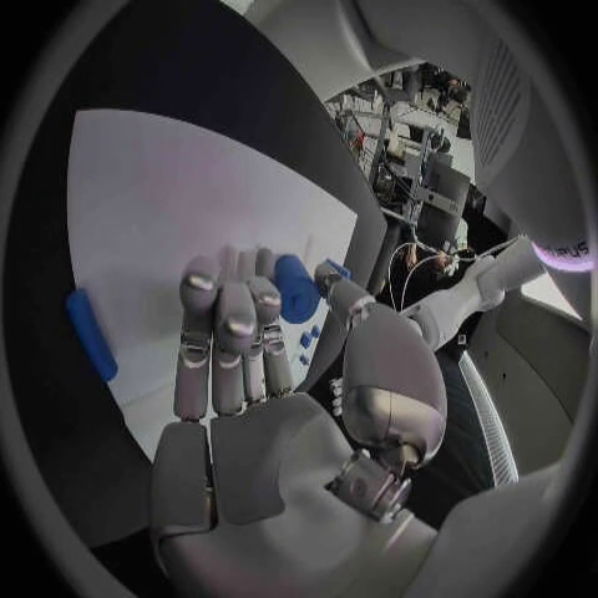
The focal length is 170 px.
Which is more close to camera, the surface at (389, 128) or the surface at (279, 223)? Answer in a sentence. The nearer to the camera, of the surface at (389, 128) and the surface at (279, 223), is the surface at (279, 223).
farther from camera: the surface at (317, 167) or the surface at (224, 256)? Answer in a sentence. Looking at the surface at (317, 167) and the surface at (224, 256), the one further back is the surface at (317, 167).
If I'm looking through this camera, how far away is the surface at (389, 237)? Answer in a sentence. From the viewpoint of this photo, the surface at (389, 237) is 1227 mm away.
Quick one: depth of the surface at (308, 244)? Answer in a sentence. Looking through the camera, the surface at (308, 244) is about 216 mm away.
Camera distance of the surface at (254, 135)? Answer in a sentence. The scene depth at the surface at (254, 135) is 106 mm.
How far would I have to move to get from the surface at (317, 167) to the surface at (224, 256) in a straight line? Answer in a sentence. Measured in 3D, the distance from the surface at (317, 167) to the surface at (224, 256) is 135 mm.
